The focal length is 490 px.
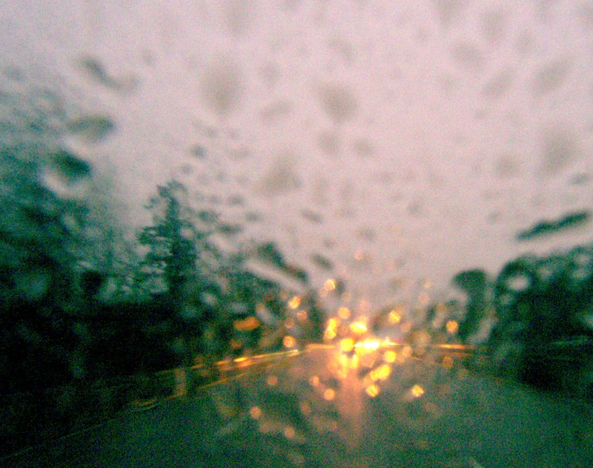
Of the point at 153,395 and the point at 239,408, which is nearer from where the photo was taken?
the point at 239,408

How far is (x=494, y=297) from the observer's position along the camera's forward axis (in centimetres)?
7717

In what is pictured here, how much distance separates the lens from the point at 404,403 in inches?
465

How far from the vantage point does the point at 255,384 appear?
20.0 meters

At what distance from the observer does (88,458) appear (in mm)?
7533

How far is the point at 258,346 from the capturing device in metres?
63.9

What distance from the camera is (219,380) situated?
2390 cm

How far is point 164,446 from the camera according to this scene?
316 inches

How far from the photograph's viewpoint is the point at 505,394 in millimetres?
12901

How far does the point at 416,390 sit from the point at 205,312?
1861 inches

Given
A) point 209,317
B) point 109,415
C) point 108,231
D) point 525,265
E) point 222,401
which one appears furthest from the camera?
point 525,265

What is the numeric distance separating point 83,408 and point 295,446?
636cm

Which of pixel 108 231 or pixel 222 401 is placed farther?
pixel 108 231

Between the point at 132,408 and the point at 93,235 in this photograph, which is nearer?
the point at 132,408

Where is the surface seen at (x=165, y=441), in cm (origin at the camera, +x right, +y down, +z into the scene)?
(-242, 374, 853)

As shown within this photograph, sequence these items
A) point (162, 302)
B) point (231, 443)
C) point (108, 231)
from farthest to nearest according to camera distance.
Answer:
point (162, 302) > point (108, 231) > point (231, 443)

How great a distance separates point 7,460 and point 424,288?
8061mm

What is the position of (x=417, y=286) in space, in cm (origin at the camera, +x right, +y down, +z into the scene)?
(91, 39, 365)

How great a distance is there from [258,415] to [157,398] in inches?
261

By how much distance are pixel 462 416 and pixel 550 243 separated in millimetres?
65885

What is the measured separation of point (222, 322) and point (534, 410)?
142 feet

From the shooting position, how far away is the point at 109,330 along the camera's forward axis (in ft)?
85.4

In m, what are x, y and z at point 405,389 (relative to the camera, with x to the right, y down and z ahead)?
(3.49, 4.97, 15.01)
